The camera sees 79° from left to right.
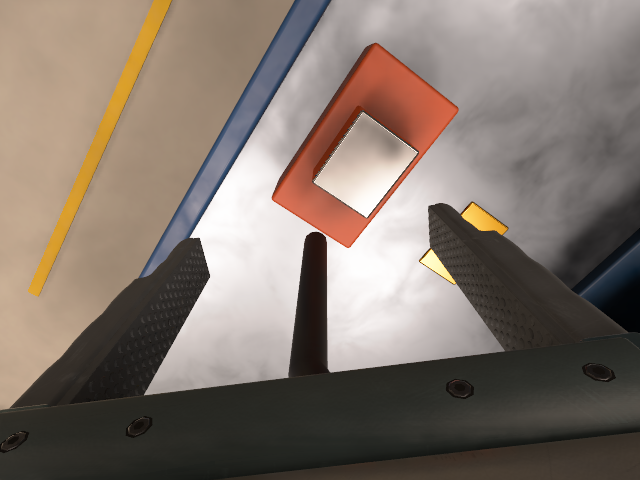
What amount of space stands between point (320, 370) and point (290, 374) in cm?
1.7

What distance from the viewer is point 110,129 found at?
1179 millimetres

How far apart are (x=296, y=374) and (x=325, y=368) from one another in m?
0.011

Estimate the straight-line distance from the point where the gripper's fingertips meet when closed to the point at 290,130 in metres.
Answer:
0.176

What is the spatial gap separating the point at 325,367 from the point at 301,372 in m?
0.011

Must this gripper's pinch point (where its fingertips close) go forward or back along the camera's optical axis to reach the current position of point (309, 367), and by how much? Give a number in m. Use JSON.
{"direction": "back", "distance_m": 0.064}

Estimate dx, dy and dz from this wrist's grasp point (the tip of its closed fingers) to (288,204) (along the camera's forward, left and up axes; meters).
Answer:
(0.108, 0.023, 0.030)

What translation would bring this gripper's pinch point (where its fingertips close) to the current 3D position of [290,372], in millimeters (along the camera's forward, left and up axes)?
(-55, 9, -51)

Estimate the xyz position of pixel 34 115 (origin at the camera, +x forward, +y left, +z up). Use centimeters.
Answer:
(117.1, 86.2, 37.6)

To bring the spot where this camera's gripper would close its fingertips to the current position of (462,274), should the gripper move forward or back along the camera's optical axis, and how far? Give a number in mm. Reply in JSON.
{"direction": "back", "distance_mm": 49}

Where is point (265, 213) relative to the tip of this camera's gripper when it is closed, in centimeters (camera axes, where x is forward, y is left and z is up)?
(17.6, 5.2, 2.7)

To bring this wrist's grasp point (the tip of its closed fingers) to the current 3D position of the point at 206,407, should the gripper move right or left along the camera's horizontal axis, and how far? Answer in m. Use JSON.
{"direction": "left", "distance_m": 0.019}

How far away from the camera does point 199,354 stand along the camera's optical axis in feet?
1.502

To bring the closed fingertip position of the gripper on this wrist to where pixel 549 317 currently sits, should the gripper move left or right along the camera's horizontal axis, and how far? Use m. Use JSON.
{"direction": "right", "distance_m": 0.062}

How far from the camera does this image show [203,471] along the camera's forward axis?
6.1cm

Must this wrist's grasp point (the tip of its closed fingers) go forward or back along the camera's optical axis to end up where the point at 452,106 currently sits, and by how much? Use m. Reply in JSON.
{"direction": "forward", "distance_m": 0.076}

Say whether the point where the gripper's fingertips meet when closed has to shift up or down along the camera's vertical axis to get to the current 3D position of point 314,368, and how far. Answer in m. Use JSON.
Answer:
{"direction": "down", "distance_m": 0.046}

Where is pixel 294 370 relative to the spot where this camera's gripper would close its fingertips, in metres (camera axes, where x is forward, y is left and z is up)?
(-0.059, 0.008, -0.049)

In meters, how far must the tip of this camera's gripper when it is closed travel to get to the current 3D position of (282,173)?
0.170

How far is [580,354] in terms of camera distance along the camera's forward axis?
7.2 cm
